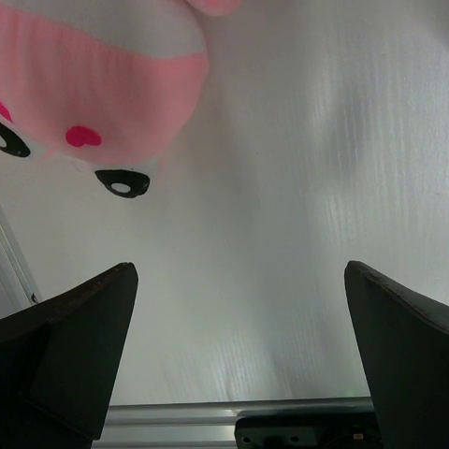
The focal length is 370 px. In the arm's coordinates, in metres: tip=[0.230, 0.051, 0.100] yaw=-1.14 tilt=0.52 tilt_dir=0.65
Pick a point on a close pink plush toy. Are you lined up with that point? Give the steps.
Close pink plush toy: at (97, 79)
Where the gripper would land: (257, 207)
Gap right in the image ≈ -0.053 m
Gap up in the image ≈ 0.074 m
Image right, in the arm's axes = (cos(yaw), sin(yaw)) = (cos(-1.14), sin(-1.14)) = (0.418, -0.909)
Image up, in the arm's axes = (-sin(yaw), cos(yaw)) = (0.909, 0.418)
Move = gap right × image right + gap up × image up = -0.053 × (0.418, -0.909) + 0.074 × (0.909, 0.418) = (0.045, 0.079) m
Target = tip + move = (0.230, 0.051) + (0.045, 0.079) = (0.275, 0.130) m
Distance to move = √(0.045² + 0.079²) = 0.091 m
Lined up (within 0.02 m)? 0.091 ≥ 0.02, so no
